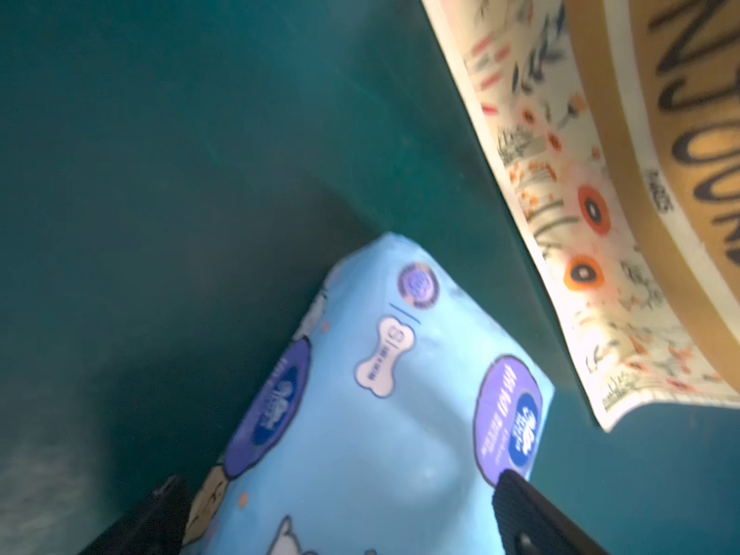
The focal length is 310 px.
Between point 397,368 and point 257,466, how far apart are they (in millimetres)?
47

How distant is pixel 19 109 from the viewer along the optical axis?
92 millimetres

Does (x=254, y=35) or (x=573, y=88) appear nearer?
(x=254, y=35)

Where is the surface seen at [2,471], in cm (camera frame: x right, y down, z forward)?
(-11.0, 5.4, 8.1)

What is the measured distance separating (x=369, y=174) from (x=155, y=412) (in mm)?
135

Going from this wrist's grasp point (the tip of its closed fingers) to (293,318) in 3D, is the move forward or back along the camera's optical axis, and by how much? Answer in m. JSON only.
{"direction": "forward", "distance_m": 0.041}

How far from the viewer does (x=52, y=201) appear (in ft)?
0.309

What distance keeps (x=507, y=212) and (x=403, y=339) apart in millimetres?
160

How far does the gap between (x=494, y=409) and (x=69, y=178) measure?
16.1 centimetres

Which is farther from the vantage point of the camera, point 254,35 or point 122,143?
point 254,35

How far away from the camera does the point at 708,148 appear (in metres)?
0.136

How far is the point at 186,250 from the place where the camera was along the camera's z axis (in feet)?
0.373

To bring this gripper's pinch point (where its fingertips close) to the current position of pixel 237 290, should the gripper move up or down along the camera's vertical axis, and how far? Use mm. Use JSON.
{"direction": "up", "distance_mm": 49}

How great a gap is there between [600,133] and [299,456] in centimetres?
19.3

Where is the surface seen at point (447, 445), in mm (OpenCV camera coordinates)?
(23, 49, 96)

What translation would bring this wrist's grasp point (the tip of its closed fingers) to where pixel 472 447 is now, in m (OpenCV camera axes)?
(0.040, -0.003, 0.008)

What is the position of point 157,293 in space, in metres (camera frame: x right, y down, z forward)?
(-0.078, 0.006, 0.107)

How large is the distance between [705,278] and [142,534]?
24.1 centimetres

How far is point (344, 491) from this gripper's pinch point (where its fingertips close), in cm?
1.3

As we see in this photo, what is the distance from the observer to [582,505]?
0.237 meters

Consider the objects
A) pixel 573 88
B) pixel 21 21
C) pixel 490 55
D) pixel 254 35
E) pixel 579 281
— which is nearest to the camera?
pixel 21 21

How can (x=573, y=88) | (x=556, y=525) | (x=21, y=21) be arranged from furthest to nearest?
1. (x=573, y=88)
2. (x=21, y=21)
3. (x=556, y=525)

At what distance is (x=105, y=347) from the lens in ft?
0.320

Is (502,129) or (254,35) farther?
(502,129)

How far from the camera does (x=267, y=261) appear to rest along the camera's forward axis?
0.130 meters

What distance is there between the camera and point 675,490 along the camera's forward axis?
0.321 meters

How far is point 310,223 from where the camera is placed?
0.466ft
